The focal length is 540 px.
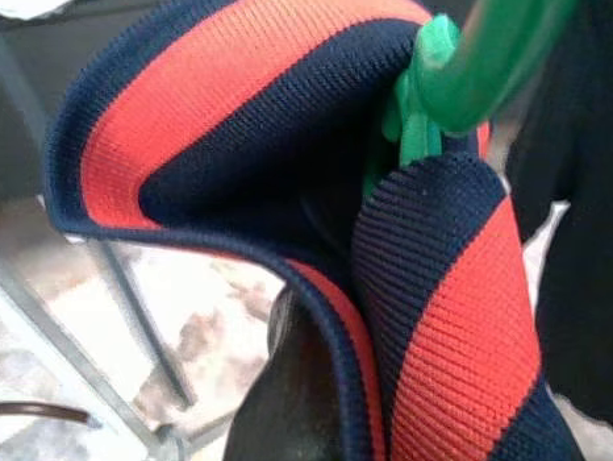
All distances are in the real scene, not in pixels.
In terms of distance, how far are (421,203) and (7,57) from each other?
98.5 cm

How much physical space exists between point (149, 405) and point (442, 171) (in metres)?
0.91

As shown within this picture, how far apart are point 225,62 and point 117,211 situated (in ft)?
0.08

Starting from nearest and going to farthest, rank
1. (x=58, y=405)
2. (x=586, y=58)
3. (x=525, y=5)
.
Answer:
(x=525, y=5) → (x=586, y=58) → (x=58, y=405)

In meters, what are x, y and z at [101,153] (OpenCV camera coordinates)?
(-0.025, -0.009, 0.067)

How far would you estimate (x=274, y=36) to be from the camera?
0.212 ft

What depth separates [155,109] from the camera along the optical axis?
6.6cm

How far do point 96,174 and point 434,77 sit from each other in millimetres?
43

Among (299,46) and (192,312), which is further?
(192,312)

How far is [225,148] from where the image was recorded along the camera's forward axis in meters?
0.07

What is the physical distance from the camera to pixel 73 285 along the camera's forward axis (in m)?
1.08

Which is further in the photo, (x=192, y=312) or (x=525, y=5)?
(x=192, y=312)

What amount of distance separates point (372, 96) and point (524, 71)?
0.062 ft

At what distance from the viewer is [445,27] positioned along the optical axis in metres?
0.06

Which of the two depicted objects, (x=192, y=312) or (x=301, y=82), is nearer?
(x=301, y=82)

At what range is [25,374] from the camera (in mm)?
939

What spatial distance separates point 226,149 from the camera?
0.229 ft

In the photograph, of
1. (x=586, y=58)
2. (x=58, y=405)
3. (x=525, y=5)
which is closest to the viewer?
(x=525, y=5)

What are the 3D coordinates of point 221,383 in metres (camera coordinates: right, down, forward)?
(-0.139, 0.255, 0.883)

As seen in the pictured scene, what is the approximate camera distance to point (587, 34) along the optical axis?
42.9 centimetres

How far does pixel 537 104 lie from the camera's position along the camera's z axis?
20.30 inches

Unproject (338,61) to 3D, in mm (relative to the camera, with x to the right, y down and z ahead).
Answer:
(4, -21, 67)

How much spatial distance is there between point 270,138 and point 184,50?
0.58 inches
